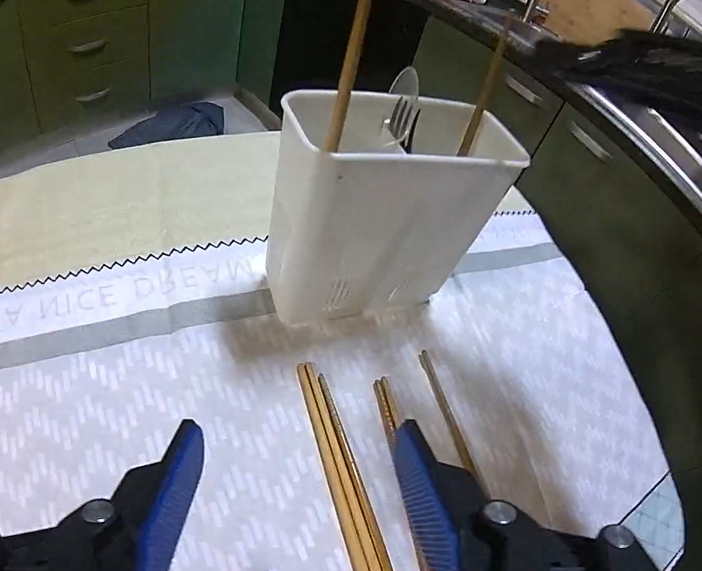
**In this picture, how far from the camera is the spot at pixel [114, 363]? (in centimetres)**
around 25.7 centimetres

**Measure the spot at pixel [46, 489] to the spot at pixel [208, 309], straight line. (in centimetres)**
around 17.5 centimetres

**The spot at pixel [208, 309] or the spot at pixel [141, 419]: which one is nearer the camera?**
the spot at pixel [141, 419]

**What's the spatial distance between the spot at pixel [148, 390] and the spot at pixel [114, 363]? (in centimetres)**
around 3.4 centimetres

